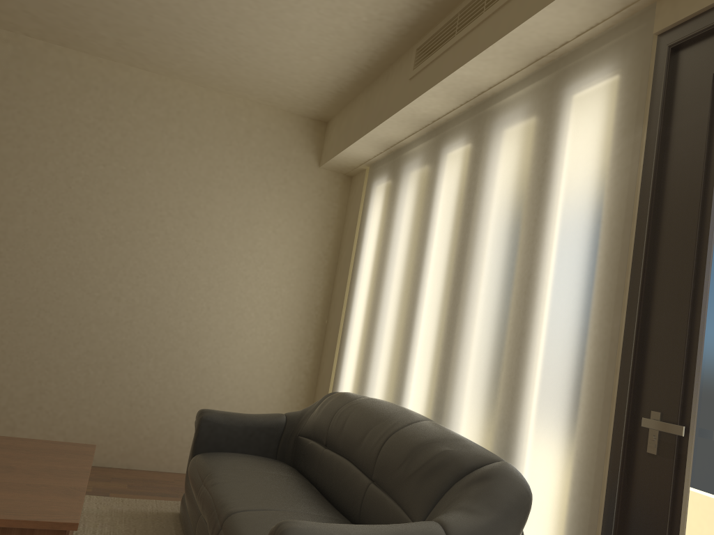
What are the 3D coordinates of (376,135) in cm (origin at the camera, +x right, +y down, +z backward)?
(13, -90, -420)

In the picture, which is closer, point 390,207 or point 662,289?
point 662,289

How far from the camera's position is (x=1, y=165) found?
14.5 ft

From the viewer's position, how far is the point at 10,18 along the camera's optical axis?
426 cm

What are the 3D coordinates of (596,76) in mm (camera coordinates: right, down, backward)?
(959, -763, -2475)

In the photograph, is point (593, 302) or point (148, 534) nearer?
point (593, 302)

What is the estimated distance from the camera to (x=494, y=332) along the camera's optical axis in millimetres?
2793

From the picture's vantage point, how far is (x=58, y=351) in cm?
448

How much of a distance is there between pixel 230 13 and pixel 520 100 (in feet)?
6.03

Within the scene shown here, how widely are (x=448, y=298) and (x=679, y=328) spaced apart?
1.43 m

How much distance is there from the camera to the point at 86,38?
4388 millimetres

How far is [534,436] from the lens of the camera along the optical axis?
2.40 metres

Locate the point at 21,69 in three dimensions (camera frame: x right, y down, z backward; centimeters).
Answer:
(-244, -144, -450)

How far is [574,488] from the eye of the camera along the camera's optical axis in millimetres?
2147

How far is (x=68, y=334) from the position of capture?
4510 millimetres

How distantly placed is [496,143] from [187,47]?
7.74 ft

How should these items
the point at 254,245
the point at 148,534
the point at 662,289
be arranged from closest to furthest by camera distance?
1. the point at 662,289
2. the point at 148,534
3. the point at 254,245

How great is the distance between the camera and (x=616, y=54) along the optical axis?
94.0 inches

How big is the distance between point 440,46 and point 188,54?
1985 millimetres

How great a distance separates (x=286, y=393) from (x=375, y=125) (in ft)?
7.57

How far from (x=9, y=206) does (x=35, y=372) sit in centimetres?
120

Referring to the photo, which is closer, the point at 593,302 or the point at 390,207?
the point at 593,302

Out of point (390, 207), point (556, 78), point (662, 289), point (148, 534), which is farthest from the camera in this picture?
point (390, 207)
